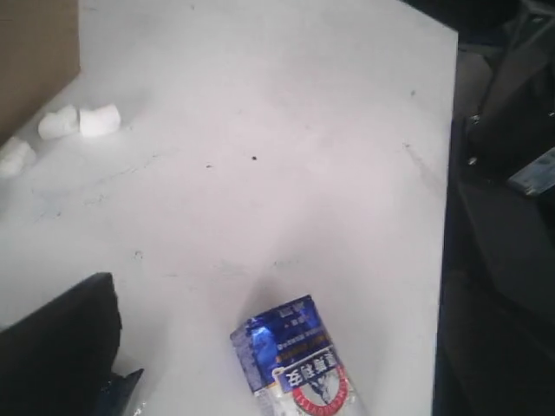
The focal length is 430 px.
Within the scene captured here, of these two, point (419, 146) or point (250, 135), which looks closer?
point (250, 135)

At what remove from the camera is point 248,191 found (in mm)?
348

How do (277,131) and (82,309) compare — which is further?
(277,131)

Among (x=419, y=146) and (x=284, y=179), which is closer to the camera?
(x=284, y=179)

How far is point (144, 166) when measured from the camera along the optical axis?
33.1 cm

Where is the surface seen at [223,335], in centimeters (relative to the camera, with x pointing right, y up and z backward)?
(-3.4, -9.5, -27.6)

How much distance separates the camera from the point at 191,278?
29.1 cm

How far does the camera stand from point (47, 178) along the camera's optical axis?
0.990 ft

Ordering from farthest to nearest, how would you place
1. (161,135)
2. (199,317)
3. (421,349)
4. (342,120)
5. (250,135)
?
(342,120) > (250,135) > (161,135) > (421,349) > (199,317)

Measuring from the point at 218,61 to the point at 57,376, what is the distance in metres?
0.382

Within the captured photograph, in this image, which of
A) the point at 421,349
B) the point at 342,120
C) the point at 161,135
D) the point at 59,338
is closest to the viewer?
the point at 59,338

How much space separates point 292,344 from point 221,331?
0.055 metres

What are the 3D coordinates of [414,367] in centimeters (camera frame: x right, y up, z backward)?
(9.8, -12.7, -30.4)

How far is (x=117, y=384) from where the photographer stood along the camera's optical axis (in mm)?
234

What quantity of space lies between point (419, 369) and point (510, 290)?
12.9cm

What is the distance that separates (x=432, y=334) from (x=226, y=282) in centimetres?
16.1

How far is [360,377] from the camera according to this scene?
287 mm

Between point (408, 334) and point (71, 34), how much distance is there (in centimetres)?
33.2

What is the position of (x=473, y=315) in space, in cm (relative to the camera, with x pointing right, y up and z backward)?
(4.7, -3.0, -10.2)

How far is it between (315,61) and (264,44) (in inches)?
2.36

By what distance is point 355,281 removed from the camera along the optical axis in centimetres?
33.0

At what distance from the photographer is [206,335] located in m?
0.273

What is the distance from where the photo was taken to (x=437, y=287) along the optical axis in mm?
352
